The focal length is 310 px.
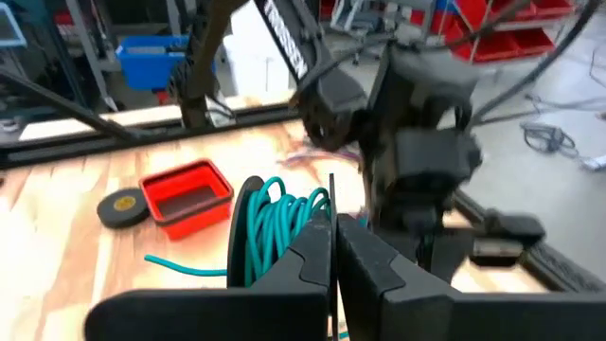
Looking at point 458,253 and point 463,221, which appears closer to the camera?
point 458,253

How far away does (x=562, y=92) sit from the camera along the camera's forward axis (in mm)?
2988

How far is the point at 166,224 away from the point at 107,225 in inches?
4.56

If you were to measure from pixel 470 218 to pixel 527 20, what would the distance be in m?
3.106

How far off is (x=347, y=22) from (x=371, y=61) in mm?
526

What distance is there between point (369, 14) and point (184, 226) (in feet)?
12.608

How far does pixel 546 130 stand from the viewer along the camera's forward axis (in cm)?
235.5

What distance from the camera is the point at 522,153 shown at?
209.6 centimetres

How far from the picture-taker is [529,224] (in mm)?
220

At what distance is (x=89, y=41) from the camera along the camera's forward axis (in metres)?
2.113

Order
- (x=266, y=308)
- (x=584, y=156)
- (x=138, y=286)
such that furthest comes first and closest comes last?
(x=584, y=156) > (x=138, y=286) > (x=266, y=308)

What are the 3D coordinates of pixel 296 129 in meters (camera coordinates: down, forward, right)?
(-0.100, 0.719, -0.018)

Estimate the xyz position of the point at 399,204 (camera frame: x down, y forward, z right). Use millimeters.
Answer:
(24, 228, 70)

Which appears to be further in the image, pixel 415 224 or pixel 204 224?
pixel 204 224

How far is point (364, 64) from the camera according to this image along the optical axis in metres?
3.512

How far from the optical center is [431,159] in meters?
0.203

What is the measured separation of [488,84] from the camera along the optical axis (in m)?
3.099

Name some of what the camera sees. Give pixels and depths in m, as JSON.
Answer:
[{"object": "small coil", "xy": [275, 223], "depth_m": 0.105}]
